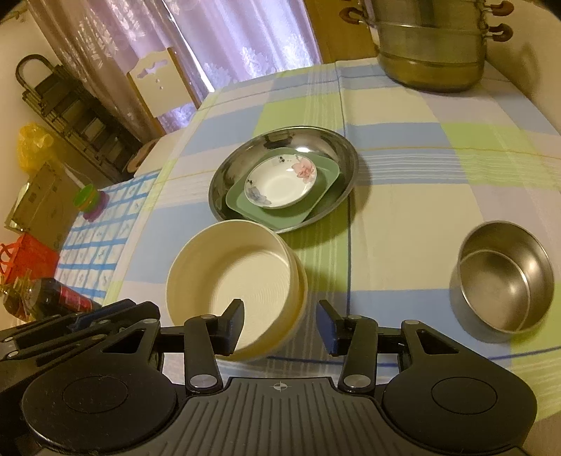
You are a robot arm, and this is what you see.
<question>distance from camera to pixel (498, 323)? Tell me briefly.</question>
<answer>Pixel (498, 323) sits about 186 mm away.</answer>
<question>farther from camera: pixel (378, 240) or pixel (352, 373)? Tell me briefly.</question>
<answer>Pixel (378, 240), by depth.</answer>
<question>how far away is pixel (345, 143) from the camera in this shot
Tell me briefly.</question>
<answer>Maybe 347 mm.</answer>
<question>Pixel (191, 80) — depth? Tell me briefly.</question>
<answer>It's 1271 mm away.</answer>
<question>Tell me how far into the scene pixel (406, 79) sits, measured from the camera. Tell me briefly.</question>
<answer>Approximately 416 mm.</answer>
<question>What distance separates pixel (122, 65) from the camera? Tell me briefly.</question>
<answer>The depth is 1293 mm.</answer>
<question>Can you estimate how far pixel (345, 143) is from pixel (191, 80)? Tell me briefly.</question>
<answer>1382 mm</answer>
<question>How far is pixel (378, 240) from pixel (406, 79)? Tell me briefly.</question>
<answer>Just about 387 mm.</answer>
